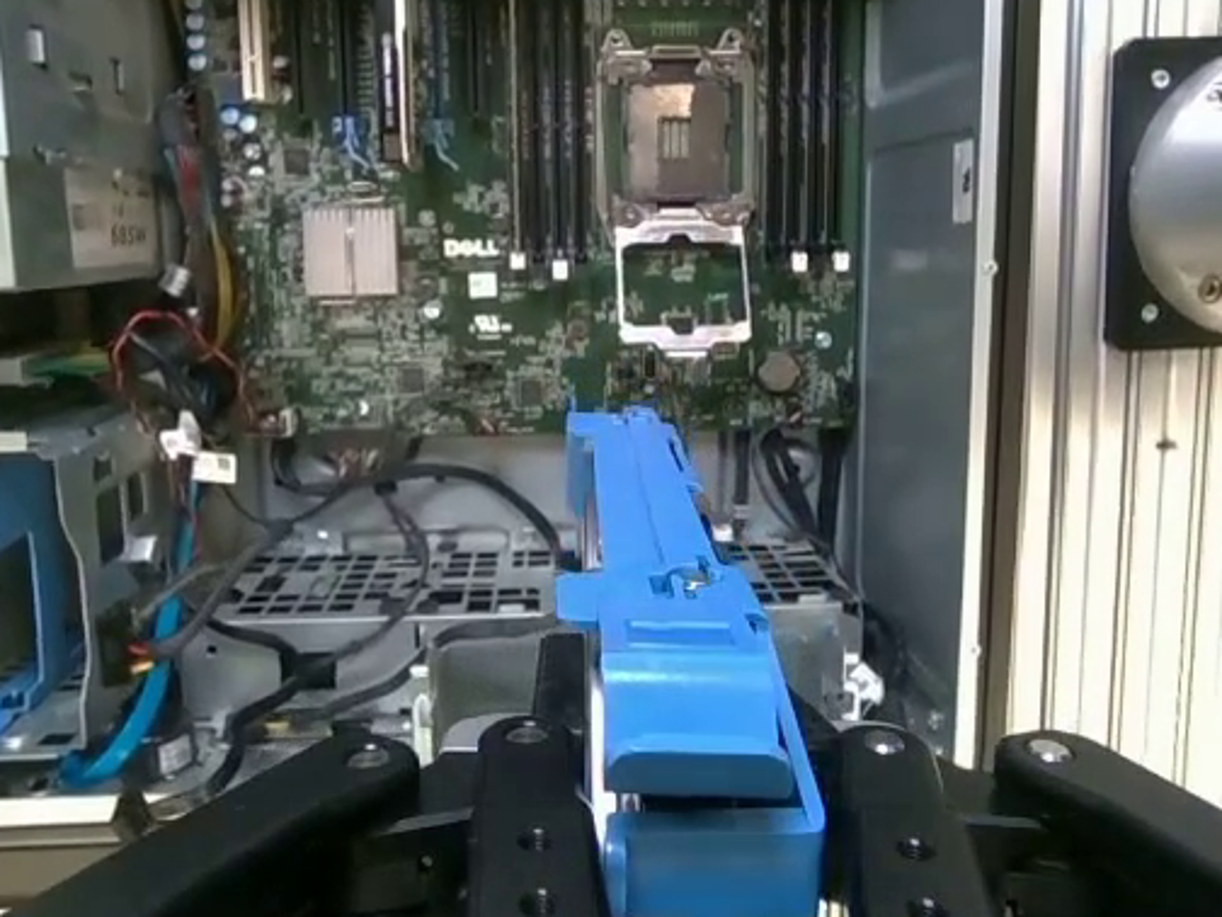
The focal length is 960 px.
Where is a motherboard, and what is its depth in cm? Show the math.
Location: (522, 64)
Endpoints: (207, 118), (860, 104)
Size in pixels = sqrt((860 - 207)^2 + (118 - 104)^2) = 653 px
Actual size: about 31.5 cm
Distance from the camera = focal length * actual size / size in pixels = 960 * 31.5 / 653 = 46.3 cm
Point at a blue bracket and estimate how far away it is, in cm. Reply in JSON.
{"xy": [701, 728], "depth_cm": 10.3}
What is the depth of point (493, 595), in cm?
44.1
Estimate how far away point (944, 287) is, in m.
0.374
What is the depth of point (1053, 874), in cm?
10.5
